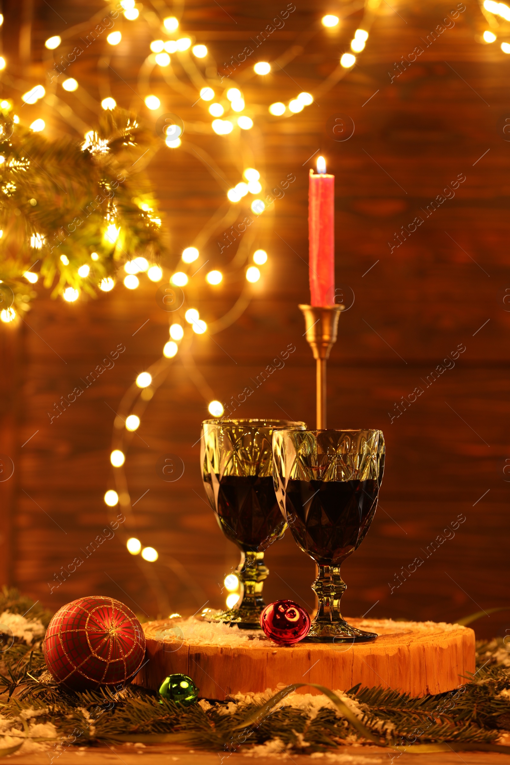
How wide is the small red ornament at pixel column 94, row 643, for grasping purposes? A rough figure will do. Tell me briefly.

I'd put it at 8 cm.

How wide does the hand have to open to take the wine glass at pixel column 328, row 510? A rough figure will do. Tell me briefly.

Just about 7 cm.

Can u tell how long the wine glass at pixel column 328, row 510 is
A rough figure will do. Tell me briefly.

I'd guess 16 cm.

